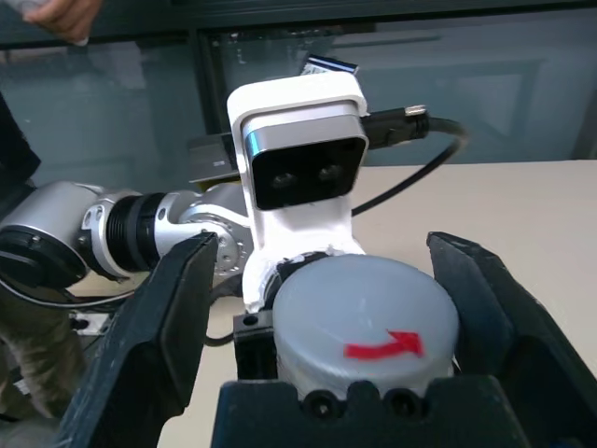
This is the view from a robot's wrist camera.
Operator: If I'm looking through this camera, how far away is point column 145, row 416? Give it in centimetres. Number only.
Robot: 7.5
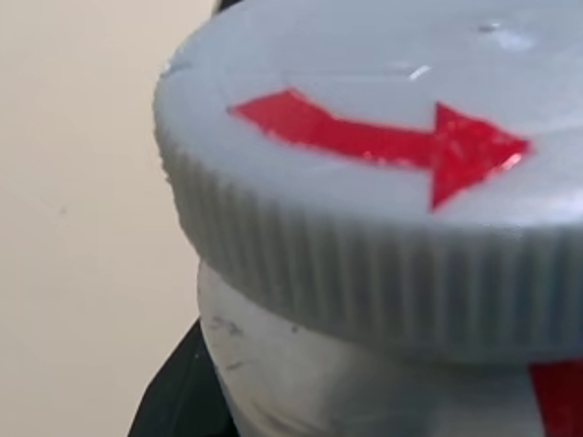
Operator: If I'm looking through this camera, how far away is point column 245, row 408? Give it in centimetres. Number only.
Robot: 7.4
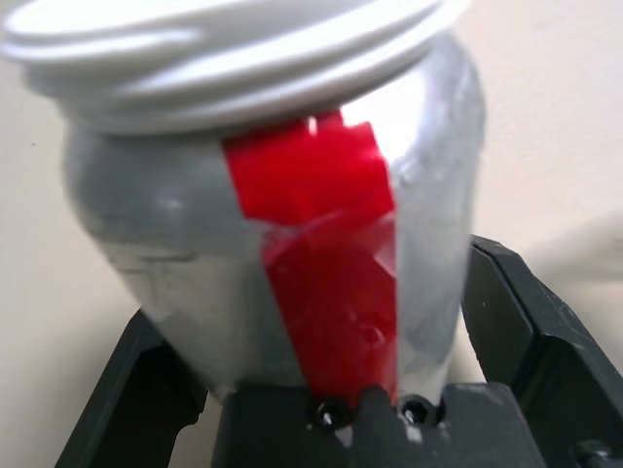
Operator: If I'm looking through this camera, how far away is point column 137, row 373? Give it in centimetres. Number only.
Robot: 7.5
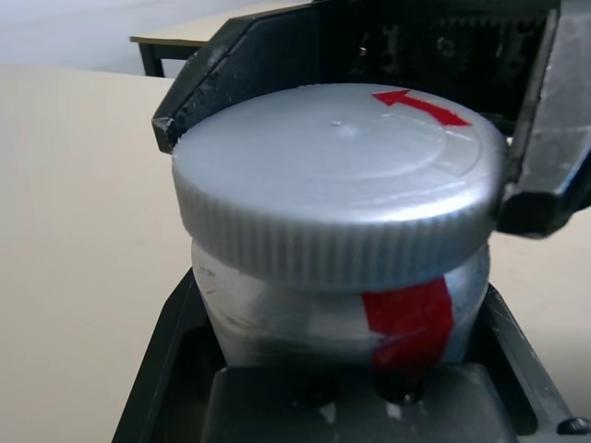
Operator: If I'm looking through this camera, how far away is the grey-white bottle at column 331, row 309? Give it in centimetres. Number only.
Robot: 6.0
